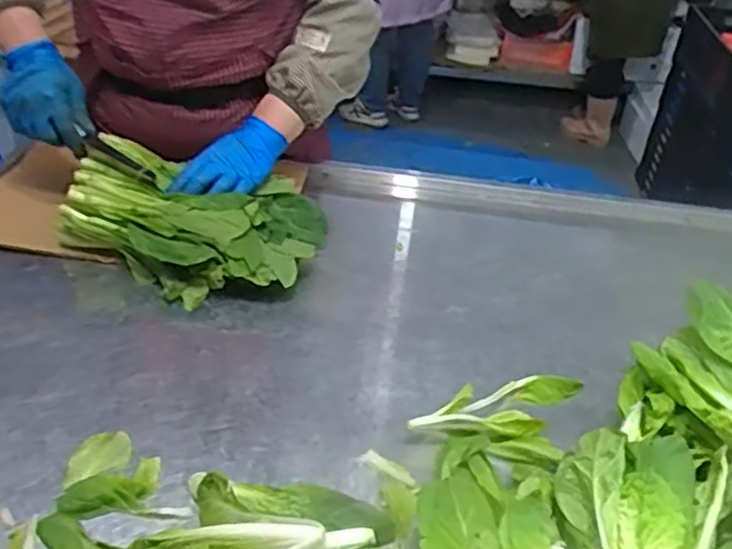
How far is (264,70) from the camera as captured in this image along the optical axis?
3.291 feet

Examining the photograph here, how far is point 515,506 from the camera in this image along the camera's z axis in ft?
2.00

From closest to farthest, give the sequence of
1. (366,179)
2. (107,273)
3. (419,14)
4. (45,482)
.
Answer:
(45,482)
(107,273)
(366,179)
(419,14)

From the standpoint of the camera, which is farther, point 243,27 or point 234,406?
point 243,27

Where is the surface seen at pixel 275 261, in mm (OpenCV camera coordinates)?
(-109, -16, 886)

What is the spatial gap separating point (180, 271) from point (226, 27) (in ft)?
1.07

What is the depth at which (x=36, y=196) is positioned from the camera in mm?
971

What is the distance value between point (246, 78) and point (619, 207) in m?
0.60

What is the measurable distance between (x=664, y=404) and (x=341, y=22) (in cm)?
62.5

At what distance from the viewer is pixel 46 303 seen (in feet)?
2.77

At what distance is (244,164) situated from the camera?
936mm

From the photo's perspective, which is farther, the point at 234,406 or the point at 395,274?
the point at 395,274

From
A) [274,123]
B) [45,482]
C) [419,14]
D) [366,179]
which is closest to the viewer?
[45,482]

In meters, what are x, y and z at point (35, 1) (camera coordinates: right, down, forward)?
(-0.407, -0.337, 0.911)

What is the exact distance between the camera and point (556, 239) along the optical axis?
1048mm

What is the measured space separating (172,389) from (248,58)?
1.536ft

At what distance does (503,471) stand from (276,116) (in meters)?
0.56

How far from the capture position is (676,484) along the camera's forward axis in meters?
0.61

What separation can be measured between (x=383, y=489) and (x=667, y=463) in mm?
259

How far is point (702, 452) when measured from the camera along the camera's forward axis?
0.65 metres

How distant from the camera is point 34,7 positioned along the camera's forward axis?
2.992ft

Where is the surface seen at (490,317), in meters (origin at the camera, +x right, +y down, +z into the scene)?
(0.157, 0.054, 0.897)

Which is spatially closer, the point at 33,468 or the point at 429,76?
the point at 33,468
